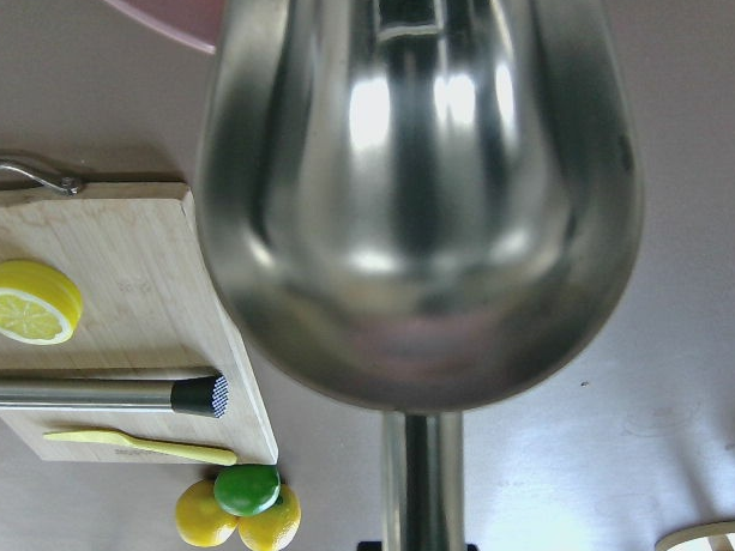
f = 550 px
- If you measured straight from the spot at (702,117) to the spot at (136,502) with a ruler, what would you get?
Options: 690 mm | 281 mm | 441 mm | 179 mm
- 690 mm
- distance from camera to the spot at (467,334)?
Options: 215 mm | 62 mm | 115 mm | 33 mm
- 115 mm
- Compared to the spot at (702,117), how much farther from the lens is the spot at (136,502)?
Options: 250 mm | 391 mm
- 391 mm
- does the spot at (17,104) sit further than 190 mm away from the lens
Options: No | Yes
- Yes
- What distance is there between the spot at (467,334) and the spot at (17,104)?
Options: 285 mm | 485 mm
- 285 mm
